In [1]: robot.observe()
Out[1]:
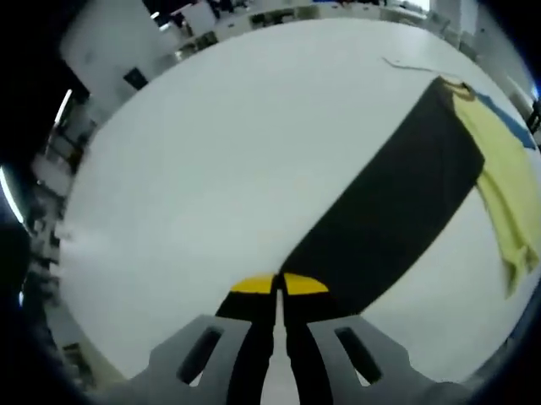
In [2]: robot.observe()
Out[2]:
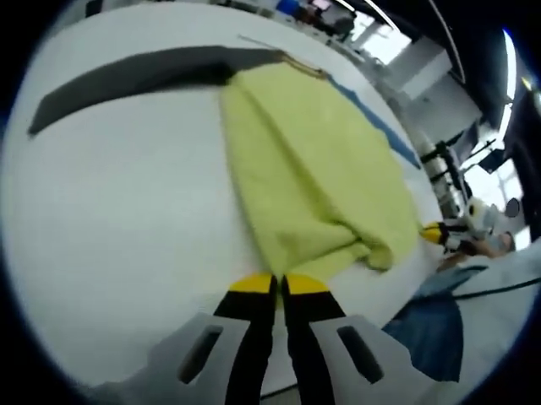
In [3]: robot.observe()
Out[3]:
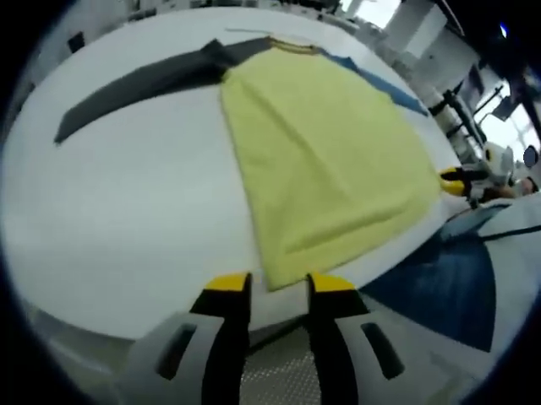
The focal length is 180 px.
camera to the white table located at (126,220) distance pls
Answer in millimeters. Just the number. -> 109
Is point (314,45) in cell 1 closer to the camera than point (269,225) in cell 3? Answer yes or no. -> No
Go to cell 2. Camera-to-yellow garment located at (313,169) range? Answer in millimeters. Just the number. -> 172
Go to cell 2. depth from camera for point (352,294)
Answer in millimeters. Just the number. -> 145
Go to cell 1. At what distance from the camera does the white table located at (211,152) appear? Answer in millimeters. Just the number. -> 231
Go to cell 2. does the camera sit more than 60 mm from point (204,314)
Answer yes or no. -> Yes
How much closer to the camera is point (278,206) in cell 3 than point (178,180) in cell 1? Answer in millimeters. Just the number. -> 80
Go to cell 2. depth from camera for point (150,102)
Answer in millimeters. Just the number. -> 126
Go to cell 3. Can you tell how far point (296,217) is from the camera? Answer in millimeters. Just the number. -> 147
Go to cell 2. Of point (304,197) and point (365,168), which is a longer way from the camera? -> point (365,168)
